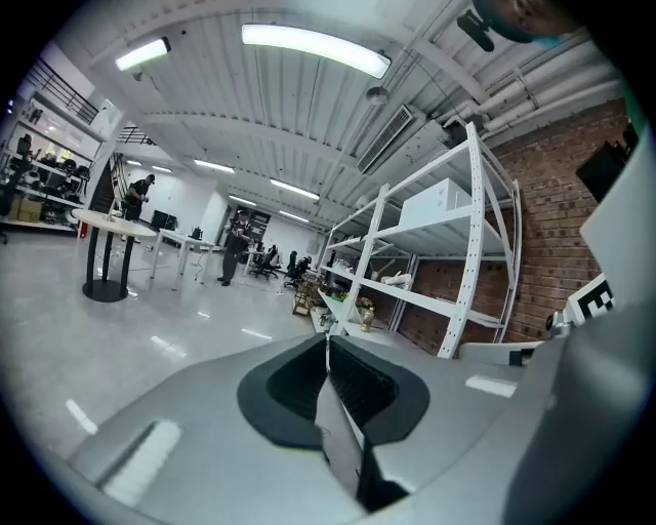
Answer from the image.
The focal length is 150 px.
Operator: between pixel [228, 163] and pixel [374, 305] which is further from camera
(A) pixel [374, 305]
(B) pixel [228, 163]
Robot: (B) pixel [228, 163]
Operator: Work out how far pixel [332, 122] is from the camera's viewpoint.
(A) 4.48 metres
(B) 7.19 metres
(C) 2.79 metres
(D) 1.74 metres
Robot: (D) 1.74 metres
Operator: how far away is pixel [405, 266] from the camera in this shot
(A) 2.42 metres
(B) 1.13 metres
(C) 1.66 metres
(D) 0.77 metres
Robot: (C) 1.66 metres
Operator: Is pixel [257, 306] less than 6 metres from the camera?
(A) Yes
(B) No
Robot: (A) Yes
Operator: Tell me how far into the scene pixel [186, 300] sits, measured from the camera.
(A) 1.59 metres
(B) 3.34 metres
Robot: (A) 1.59 metres
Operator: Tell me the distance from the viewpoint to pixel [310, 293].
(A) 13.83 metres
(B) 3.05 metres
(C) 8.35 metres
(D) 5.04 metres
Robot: (B) 3.05 metres
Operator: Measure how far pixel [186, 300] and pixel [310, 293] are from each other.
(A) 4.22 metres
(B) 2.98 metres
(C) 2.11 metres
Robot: (C) 2.11 metres
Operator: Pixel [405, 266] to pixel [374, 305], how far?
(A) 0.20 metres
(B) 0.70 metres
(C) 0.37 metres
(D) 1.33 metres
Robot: (B) 0.70 metres
